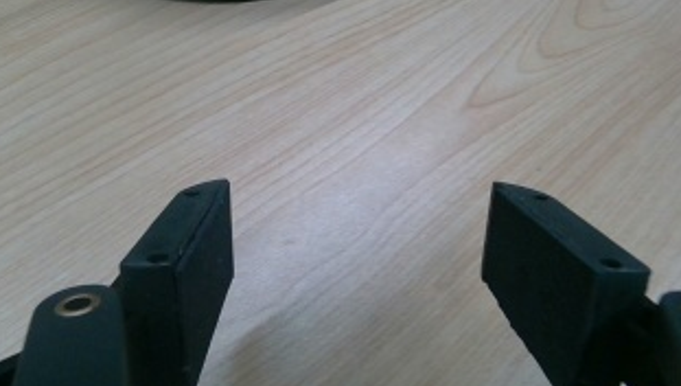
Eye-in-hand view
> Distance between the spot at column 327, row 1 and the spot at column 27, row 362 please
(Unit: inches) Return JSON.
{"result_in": 7.3}
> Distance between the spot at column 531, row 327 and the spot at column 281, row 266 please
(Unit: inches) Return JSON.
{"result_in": 2.6}
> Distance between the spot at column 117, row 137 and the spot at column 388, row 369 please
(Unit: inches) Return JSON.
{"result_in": 4.3}
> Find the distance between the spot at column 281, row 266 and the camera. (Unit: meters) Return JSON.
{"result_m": 0.129}
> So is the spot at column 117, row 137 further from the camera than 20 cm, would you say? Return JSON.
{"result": false}
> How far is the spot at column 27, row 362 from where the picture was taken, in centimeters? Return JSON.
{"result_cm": 5.3}
